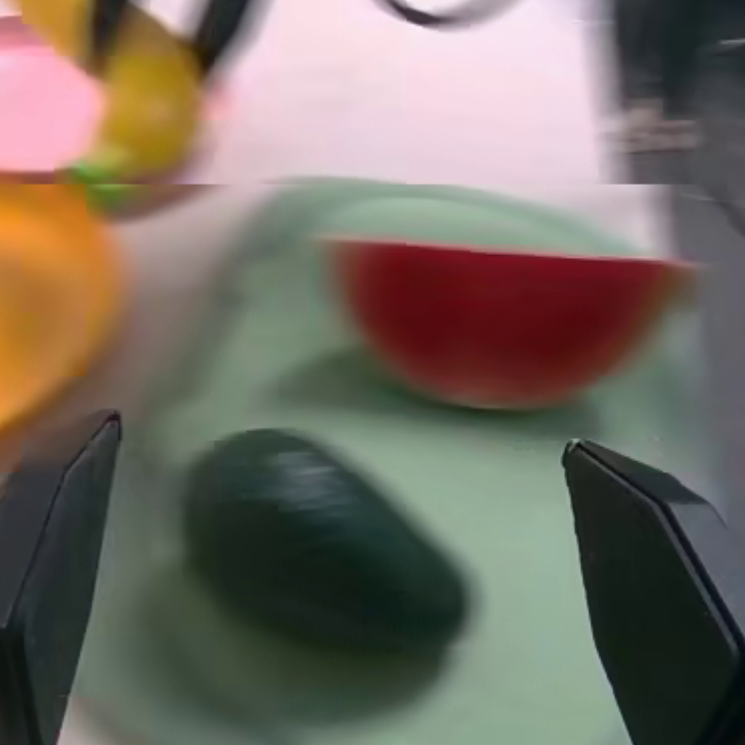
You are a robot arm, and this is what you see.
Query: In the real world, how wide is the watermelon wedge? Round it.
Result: I'd say 6cm.
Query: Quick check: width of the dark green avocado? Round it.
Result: 5cm wide.
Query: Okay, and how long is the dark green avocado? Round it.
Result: 8cm or so.
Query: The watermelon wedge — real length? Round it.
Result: I'd say 11cm.
